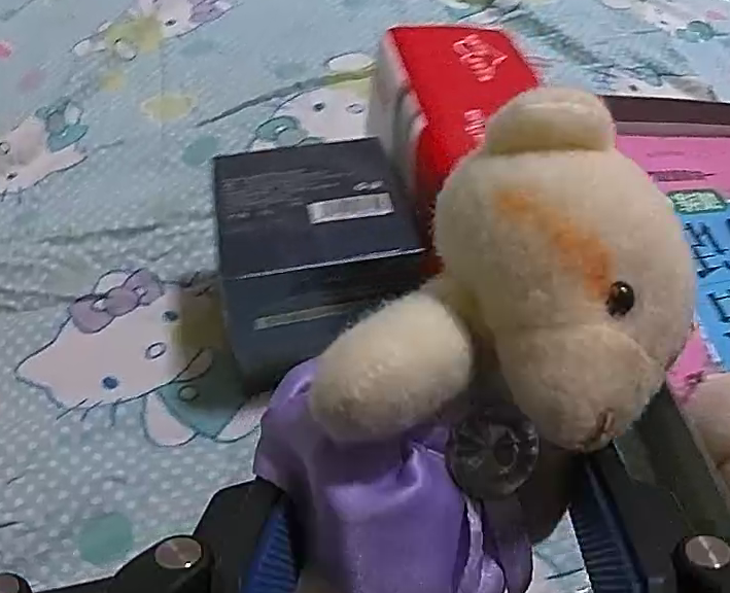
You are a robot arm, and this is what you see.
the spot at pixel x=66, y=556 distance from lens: 20.3 centimeters.
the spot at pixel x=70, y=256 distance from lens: 28.4 centimeters.
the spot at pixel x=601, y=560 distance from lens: 8.6 centimeters.
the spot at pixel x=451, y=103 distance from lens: 24.8 centimeters.
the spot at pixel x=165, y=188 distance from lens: 32.0 centimeters.
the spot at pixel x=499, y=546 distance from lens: 9.4 centimeters.
